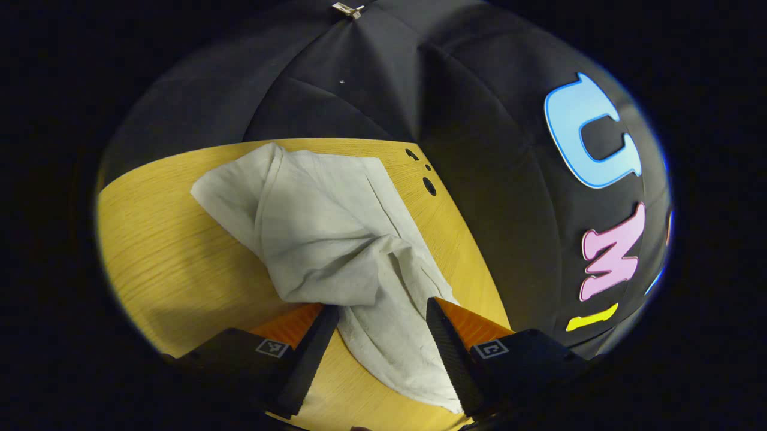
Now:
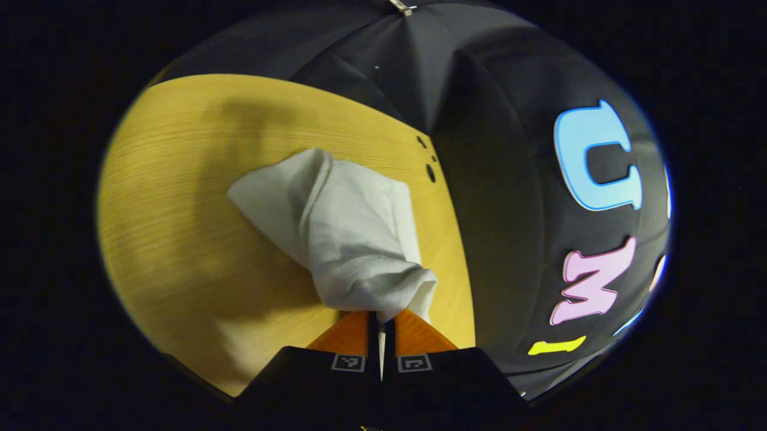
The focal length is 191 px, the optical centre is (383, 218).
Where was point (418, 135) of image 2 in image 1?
[406, 148]
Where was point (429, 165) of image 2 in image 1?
[426, 178]
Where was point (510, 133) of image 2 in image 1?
[501, 125]
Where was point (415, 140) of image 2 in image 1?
[405, 155]
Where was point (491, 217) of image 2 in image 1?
[500, 215]
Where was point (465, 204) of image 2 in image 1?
[471, 206]
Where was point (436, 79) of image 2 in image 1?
[408, 83]
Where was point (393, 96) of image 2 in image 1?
[368, 109]
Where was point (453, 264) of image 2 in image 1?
[475, 270]
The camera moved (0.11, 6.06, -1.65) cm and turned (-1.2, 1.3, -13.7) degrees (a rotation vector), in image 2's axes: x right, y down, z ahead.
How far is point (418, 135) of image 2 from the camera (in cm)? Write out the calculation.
In image 1: (406, 148)
Lens distortion: too large to triangulate
Estimated depth ≈ 45.5 cm
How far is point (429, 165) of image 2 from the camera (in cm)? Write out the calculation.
In image 1: (426, 178)
Lens distortion: too large to triangulate
Estimated depth ≈ 46.6 cm
